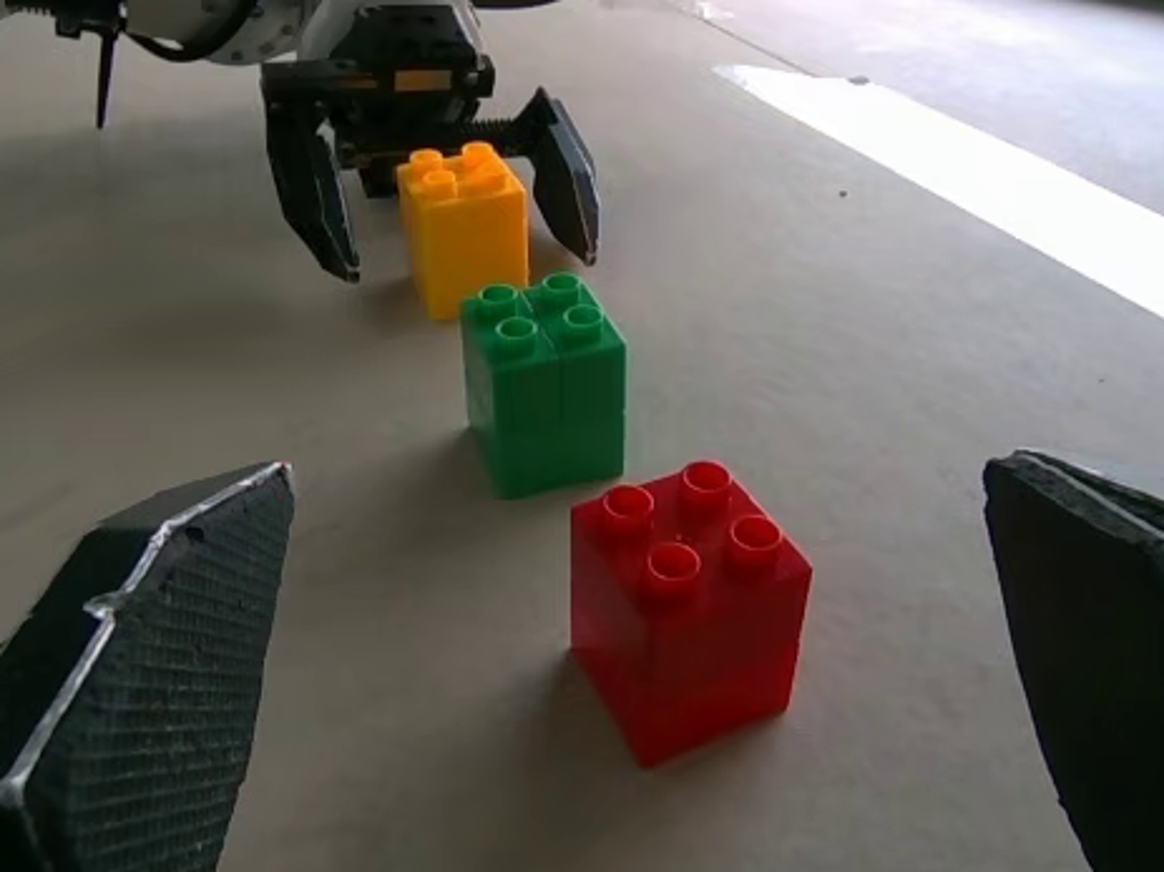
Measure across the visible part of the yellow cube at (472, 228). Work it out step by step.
True span ≈ 3.4 cm
Edges: (408, 239), (527, 219)
Span in pixels = sqrt((527 - 408)^2 + (239 - 219)^2) = 121 px
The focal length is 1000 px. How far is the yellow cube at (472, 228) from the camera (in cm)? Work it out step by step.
Distance from the camera = focal length * true span / span in pixels = 1000 * 3.4 / 121 = 28.1 cm
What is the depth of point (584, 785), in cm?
17.1
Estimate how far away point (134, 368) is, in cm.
27.6
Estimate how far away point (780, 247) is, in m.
0.33
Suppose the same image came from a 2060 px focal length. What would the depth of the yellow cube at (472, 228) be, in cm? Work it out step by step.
Distance from the camera = focal length * true span / span in pixels = 2060 * 3.4 / 121 = 57.9 cm
